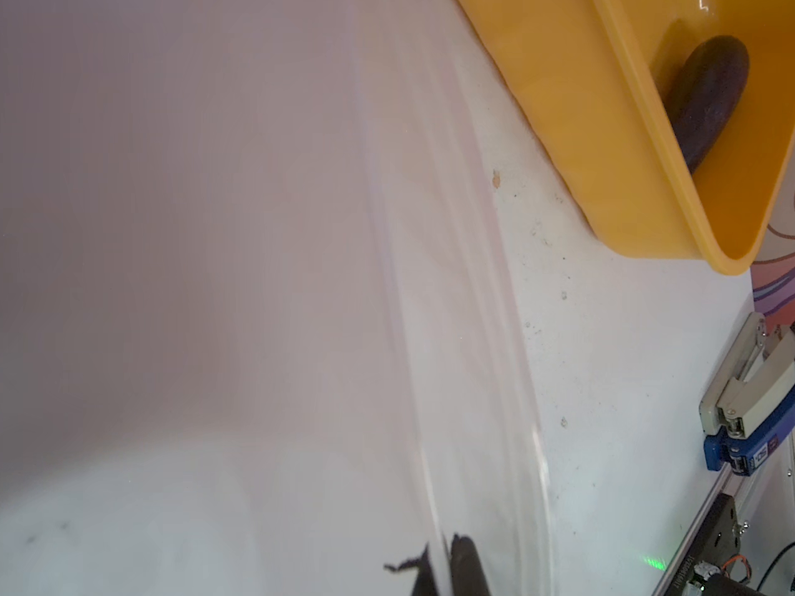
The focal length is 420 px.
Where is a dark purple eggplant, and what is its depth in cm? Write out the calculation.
Pixel: (711, 82)
Edges: (675, 82), (731, 115)
Apparent span = √((731 - 675)² + (115 - 82)²) = 65 px
True span ≈ 4.1 cm
Depth = focal length × true span / apparent span = 420 × 4.1 / 65 = 26.5 cm
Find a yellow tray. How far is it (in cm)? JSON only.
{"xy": [590, 24], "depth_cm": 15.2}
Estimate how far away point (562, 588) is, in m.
0.253
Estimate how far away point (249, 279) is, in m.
0.137
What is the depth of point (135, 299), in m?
0.119
